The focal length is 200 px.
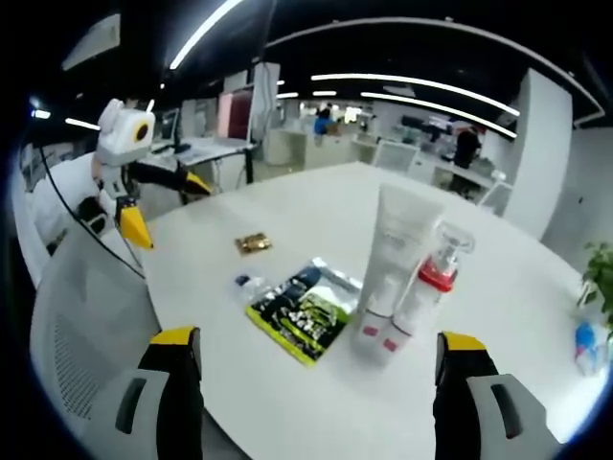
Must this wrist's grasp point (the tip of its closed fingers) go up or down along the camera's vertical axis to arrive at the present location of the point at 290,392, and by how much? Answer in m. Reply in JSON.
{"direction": "down", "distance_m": 0.113}

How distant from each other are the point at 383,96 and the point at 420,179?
268.5 centimetres

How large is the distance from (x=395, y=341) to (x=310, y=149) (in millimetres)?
2958

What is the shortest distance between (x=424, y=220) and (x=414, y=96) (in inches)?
181.96

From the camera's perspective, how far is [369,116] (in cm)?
378.1

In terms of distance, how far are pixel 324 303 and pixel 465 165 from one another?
345.1 centimetres

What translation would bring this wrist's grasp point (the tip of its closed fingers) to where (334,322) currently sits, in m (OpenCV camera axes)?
(0.010, 0.058, 0.125)

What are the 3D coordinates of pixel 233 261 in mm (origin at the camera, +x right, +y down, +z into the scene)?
(-156, 43, 343)

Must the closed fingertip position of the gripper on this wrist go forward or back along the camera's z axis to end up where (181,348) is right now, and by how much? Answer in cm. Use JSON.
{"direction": "back", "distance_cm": 5.8}

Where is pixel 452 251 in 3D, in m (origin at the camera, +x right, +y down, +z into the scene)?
(0.114, 0.012, 0.146)

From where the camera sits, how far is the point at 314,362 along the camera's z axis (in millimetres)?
202

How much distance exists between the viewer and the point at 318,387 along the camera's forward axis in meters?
0.18

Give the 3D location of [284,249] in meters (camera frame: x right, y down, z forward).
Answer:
(-0.066, 0.023, 0.386)

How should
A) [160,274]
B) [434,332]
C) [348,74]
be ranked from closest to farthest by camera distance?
[434,332]
[160,274]
[348,74]

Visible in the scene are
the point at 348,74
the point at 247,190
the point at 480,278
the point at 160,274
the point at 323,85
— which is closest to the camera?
the point at 160,274

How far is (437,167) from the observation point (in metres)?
2.00

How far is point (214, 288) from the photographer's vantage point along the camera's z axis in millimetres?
283

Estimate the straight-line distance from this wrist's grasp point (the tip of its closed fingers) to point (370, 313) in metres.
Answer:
0.07

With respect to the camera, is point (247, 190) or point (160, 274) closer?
point (160, 274)

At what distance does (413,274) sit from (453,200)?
84.6 centimetres

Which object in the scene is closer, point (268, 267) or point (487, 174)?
point (268, 267)

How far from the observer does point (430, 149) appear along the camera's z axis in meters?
3.08

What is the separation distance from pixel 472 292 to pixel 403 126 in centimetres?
435.4

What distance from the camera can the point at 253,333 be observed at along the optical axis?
229mm

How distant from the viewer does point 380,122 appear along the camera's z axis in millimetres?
3719

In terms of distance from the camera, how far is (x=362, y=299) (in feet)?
0.74

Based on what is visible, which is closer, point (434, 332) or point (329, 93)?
point (434, 332)
